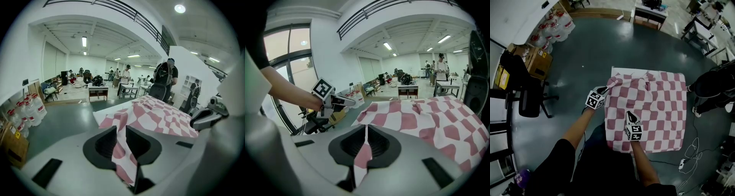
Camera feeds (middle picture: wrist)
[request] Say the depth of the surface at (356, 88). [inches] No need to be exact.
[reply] 115 inches.
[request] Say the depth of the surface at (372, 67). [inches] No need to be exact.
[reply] 184 inches.
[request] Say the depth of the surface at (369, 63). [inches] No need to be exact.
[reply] 172 inches.
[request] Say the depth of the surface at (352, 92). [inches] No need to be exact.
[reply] 87 inches.
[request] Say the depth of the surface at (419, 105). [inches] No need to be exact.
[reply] 9 inches.
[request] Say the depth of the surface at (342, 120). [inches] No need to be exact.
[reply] 62 inches.
